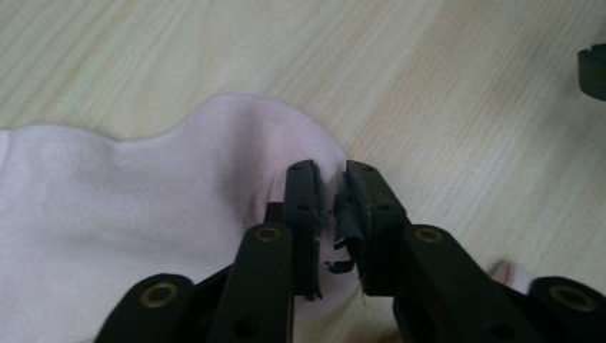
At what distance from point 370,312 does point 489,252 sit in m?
0.05

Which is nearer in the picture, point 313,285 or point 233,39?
point 313,285

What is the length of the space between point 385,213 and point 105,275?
0.10 meters

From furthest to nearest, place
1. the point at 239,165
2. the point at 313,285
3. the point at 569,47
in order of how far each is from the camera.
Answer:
the point at 569,47
the point at 239,165
the point at 313,285

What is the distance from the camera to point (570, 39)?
0.12m

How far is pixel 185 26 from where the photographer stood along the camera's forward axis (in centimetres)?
12.4

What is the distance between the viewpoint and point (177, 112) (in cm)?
11.9

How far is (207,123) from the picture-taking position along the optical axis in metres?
0.11

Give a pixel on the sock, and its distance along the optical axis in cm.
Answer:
[143, 193], 9.4 cm

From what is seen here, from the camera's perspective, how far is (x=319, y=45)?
0.12 meters

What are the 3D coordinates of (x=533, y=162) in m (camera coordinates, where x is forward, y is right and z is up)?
(0.116, 0.087, 0.004)

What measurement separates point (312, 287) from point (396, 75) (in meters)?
0.09

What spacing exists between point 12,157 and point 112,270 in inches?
2.22

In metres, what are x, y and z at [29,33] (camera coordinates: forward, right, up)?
(0.124, -0.110, 0.056)

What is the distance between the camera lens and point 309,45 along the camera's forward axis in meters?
0.12

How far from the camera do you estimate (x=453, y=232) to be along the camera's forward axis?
0.11 m

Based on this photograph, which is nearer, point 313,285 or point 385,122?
point 313,285

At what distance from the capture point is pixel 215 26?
0.406ft
